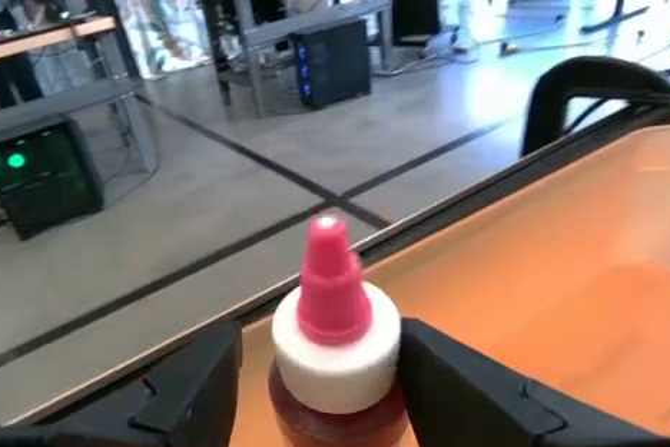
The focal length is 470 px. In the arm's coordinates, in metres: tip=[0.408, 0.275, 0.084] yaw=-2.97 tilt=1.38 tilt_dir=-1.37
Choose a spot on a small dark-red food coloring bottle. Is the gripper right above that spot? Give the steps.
Small dark-red food coloring bottle: at (337, 417)
Where the gripper would land: (322, 343)
Gap right in the image: about 0.001 m
Gap up in the image: about -0.016 m
Image right, in the arm's axes = (cos(yaw), sin(yaw)) = (cos(-2.97), sin(-2.97)) = (-0.985, -0.171)
Image up, in the arm's axes = (-sin(yaw), cos(yaw)) = (0.171, -0.985)
Move = gap right * image right + gap up * image up = 0.001 * (-0.985, -0.171) + (-0.016) * (0.171, -0.985) = (-0.004, 0.016) m
New position = tip + move = (0.408, 0.275) + (-0.004, 0.016) = (0.404, 0.291) m
Distance to move = sqrt((-0.004)^2 + 0.016^2) = 0.016 m
Lined up (within 0.02 m)? 0.016 < 0.02, so yes
